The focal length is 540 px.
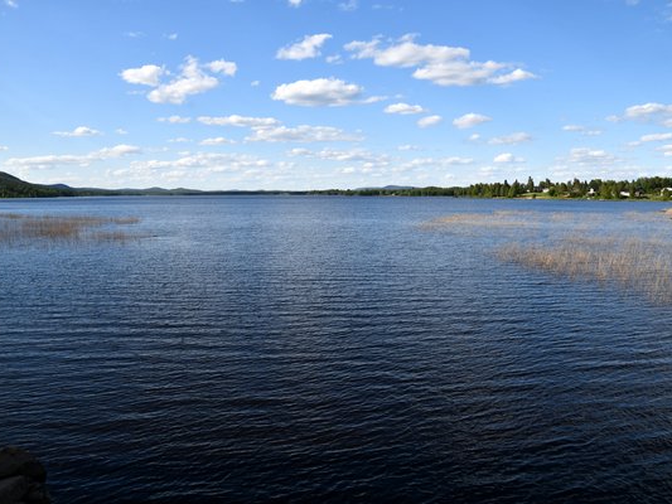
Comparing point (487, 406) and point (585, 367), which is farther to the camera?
point (585, 367)

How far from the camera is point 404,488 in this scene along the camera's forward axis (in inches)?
607

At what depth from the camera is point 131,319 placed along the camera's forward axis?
32969 mm

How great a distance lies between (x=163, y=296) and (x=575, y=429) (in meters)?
29.8

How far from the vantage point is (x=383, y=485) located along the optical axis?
1553 centimetres

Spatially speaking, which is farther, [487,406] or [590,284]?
[590,284]

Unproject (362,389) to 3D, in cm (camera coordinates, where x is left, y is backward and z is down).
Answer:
(-109, -2216, 568)

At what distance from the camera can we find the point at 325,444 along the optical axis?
1770 centimetres

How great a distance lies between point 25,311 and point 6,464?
2359 cm

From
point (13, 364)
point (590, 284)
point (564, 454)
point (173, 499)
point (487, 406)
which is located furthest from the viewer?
point (590, 284)

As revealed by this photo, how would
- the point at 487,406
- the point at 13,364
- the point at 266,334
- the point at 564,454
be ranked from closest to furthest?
the point at 564,454, the point at 487,406, the point at 13,364, the point at 266,334

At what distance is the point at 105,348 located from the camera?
27.4 metres

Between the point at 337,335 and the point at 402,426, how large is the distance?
1119cm

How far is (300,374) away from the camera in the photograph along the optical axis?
2391 cm

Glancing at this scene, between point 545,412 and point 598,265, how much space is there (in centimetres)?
3909

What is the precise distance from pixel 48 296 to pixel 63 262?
17.6 m

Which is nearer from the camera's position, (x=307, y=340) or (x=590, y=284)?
(x=307, y=340)

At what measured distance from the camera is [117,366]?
81.2ft

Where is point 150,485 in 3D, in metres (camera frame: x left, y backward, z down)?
(5.30, -15.31, 6.69)

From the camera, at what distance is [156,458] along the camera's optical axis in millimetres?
16746

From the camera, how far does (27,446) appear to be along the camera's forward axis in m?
17.3

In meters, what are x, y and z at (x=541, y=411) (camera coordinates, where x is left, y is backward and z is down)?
(-7.74, -20.44, 6.02)

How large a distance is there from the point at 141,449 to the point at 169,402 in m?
3.59
